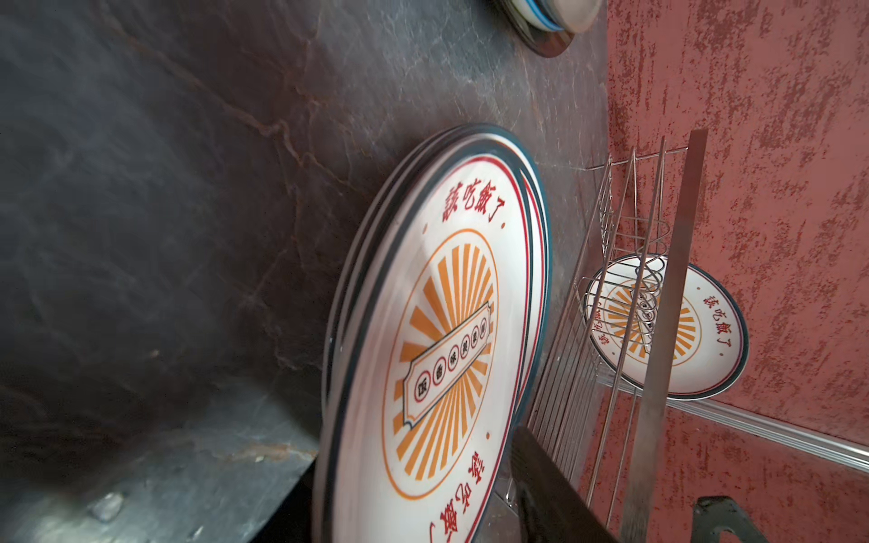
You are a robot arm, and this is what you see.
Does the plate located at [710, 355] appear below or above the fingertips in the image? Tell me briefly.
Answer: In the image, the plate located at [710, 355] is above the fingertips.
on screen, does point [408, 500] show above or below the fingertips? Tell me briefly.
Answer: In the camera image, point [408, 500] is below the fingertips.
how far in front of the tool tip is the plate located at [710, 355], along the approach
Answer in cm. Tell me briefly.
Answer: Something like 22 cm.
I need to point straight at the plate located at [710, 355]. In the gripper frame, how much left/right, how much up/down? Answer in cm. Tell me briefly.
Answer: Shift 34 cm to the right and 16 cm down.
